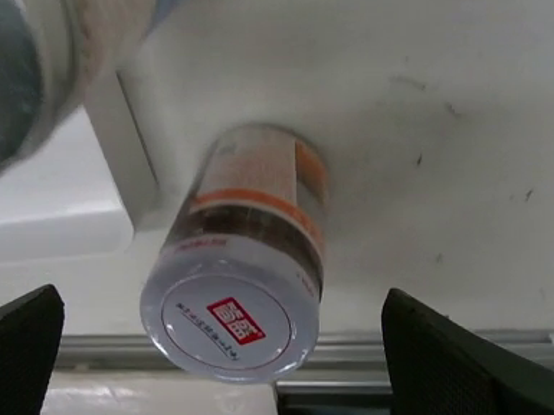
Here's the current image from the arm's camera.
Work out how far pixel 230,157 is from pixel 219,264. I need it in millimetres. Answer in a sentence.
A straight line from pixel 230,157 to pixel 219,264 would be 66 mm long.

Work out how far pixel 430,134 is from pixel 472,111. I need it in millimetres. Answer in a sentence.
A straight line from pixel 430,134 to pixel 472,111 would be 18 mm long.

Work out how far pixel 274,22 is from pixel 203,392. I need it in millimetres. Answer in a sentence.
A straight line from pixel 274,22 to pixel 203,392 would be 231 mm long.

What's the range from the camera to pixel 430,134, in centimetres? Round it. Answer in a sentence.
The distance between the lens and pixel 430,134 is 24 cm.

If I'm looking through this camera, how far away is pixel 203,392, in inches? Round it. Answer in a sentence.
Pixel 203,392 has a depth from the camera of 14 in.

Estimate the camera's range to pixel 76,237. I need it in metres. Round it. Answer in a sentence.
From where the picture was taken, pixel 76,237 is about 0.27 m away.

